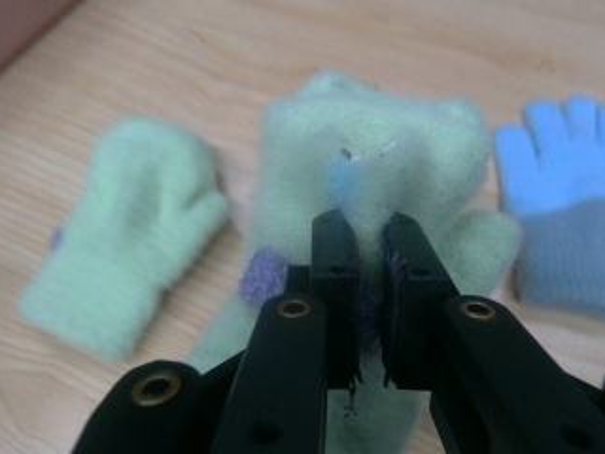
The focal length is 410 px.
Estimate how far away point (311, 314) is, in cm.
7.0
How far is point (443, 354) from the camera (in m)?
0.070
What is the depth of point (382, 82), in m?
0.253
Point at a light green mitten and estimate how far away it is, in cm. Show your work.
Location: (150, 212)
Edges: (81, 346), (186, 130)
Span in the image = √((186 − 81)² + (346 − 130)²) = 240 px
Actual span ≈ 10.8 cm
Depth = focal length × actual span ÷ span in the image = 410 × 10.8 ÷ 240 = 18.4 cm
